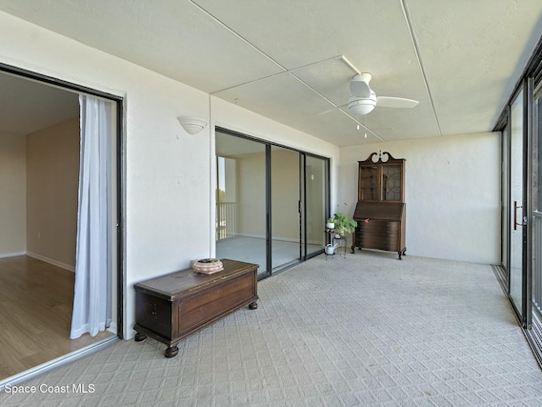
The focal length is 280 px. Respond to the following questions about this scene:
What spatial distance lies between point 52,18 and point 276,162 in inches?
124

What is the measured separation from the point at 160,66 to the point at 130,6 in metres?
0.78

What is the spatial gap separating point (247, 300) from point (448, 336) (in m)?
1.85

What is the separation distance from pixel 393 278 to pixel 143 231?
11.1ft

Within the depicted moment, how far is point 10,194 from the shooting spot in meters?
5.21

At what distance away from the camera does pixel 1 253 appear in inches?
204

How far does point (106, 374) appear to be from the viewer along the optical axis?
74.5 inches

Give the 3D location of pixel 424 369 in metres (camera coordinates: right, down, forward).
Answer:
(1.08, 1.17, 1.94)

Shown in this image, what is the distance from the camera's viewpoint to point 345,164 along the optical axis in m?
6.19

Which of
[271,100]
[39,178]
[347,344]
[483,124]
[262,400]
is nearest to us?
[262,400]

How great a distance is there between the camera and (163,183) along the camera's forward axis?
260cm

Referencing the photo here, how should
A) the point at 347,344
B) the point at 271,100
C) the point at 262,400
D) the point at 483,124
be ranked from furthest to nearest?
1. the point at 483,124
2. the point at 271,100
3. the point at 347,344
4. the point at 262,400

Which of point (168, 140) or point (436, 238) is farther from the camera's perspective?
point (436, 238)

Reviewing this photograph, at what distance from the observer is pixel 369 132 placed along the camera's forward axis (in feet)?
15.8

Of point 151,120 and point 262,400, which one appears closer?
point 262,400

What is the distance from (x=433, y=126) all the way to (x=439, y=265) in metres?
2.33

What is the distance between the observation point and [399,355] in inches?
83.3

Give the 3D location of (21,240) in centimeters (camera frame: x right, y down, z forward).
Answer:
(-489, 73, 539)

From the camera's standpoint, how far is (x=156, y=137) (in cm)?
254

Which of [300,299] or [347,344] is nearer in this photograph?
[347,344]

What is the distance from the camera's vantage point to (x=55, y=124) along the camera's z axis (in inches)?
180

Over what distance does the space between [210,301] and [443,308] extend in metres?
2.45

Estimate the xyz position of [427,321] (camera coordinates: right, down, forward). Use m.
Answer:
(1.50, 1.14, 2.65)
